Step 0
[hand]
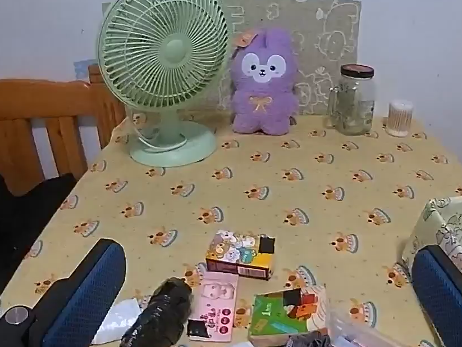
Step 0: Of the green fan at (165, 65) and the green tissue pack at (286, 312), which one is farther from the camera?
Looks like the green fan.

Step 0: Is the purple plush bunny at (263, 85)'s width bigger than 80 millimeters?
Yes.

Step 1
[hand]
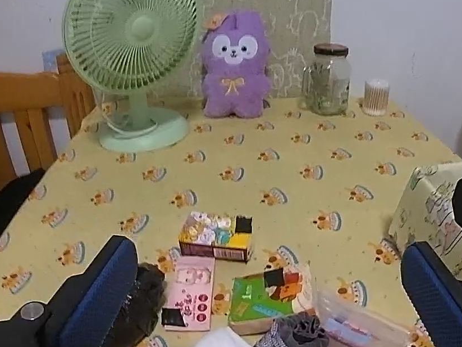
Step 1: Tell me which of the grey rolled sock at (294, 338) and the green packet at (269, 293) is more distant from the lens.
The green packet is further away.

